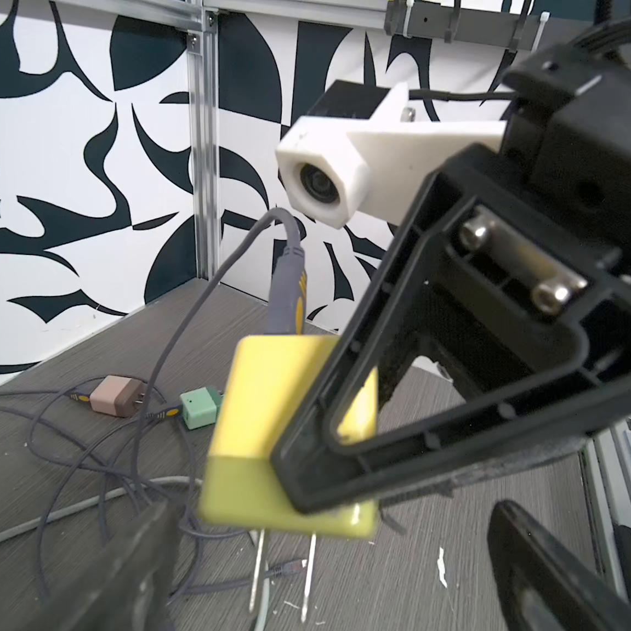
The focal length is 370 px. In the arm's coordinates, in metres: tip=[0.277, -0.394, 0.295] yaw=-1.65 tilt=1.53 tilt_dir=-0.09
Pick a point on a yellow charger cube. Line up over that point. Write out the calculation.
Yellow charger cube: at (263, 409)
Going straight down, the gripper lands at: (326, 524)
Error right in the picture ≈ -0.019 m
Error up in the picture ≈ 0.018 m
Picture right, in the arm's axes = (cos(yaw), sin(yaw)) = (cos(-1.65), sin(-1.65)) = (-0.079, -0.997)
Picture up, in the arm's axes = (-sin(yaw), cos(yaw)) = (0.997, -0.079)
Move = error right * picture right + error up * picture up = -0.019 * (-0.079, -0.997) + 0.018 * (0.997, -0.079) = (0.019, 0.018) m
Target = tip + move = (0.277, -0.394) + (0.019, 0.018) = (0.296, -0.376) m
Distance to move = sqrt(0.019^2 + 0.018^2) = 0.026 m
Lined up before the move (within 0.02 m)? 0.026 >= 0.02, so no
